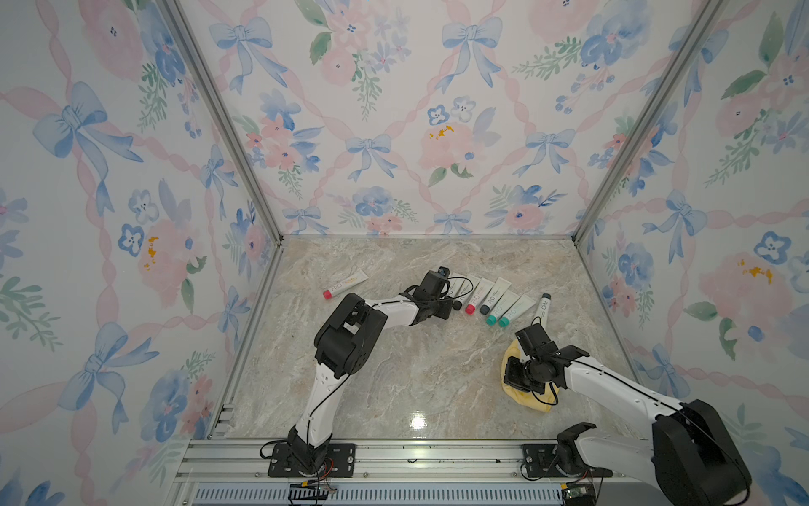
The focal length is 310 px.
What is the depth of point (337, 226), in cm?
123.0
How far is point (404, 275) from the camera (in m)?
1.12
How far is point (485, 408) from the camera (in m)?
0.84
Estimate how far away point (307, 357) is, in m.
0.93
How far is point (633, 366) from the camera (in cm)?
96.2
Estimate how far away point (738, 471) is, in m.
0.42
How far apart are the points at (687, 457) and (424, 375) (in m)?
0.58
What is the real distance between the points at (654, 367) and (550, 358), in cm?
48.2
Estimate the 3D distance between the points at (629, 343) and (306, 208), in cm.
118.1
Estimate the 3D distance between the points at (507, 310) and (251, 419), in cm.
79.7
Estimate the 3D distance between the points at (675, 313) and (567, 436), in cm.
45.0
